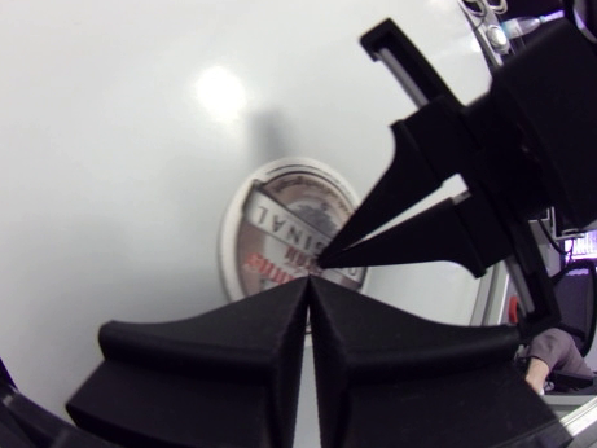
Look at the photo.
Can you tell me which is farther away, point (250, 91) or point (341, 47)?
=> point (341, 47)
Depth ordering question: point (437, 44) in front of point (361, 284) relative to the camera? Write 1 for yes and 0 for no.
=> 0
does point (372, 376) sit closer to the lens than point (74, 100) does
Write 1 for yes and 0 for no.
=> 1
